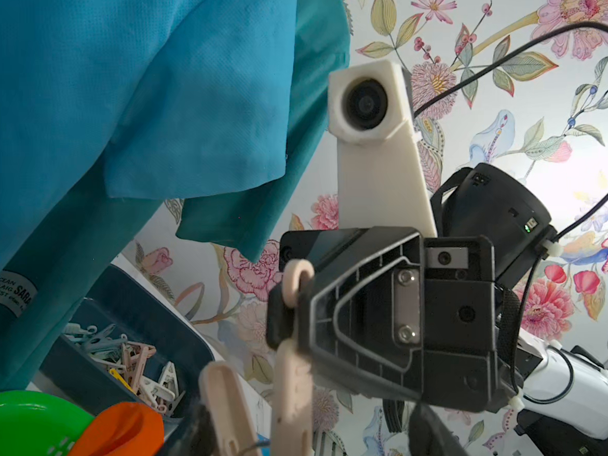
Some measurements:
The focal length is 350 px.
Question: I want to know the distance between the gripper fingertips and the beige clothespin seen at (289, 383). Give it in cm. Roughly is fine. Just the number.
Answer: 2

